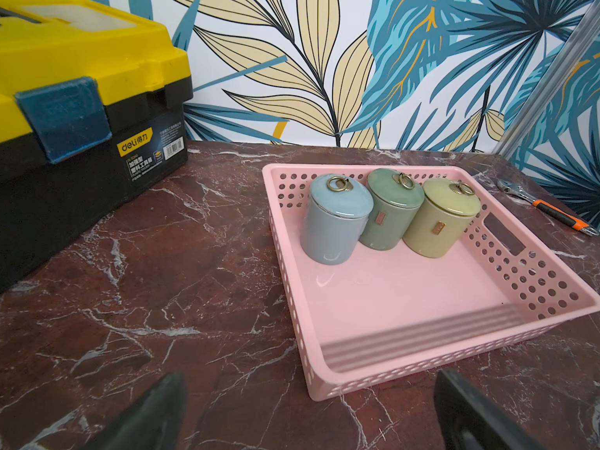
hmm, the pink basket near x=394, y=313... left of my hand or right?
From what I can see, right.
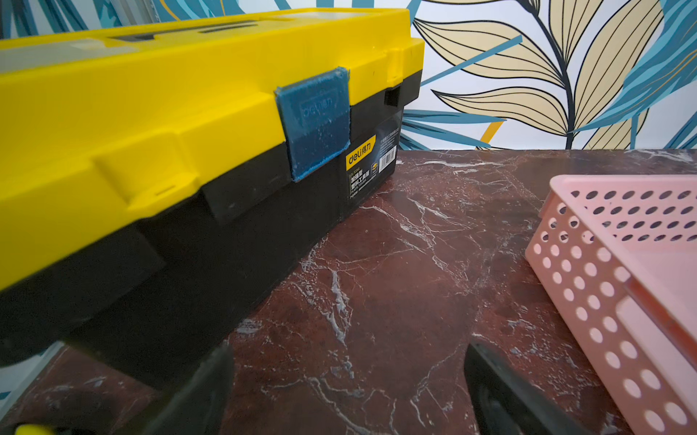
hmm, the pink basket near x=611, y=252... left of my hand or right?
From what I can see, right.
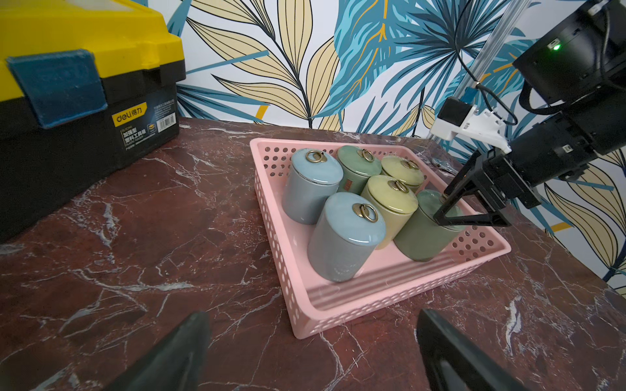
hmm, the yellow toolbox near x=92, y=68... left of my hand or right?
From what I can see, left.
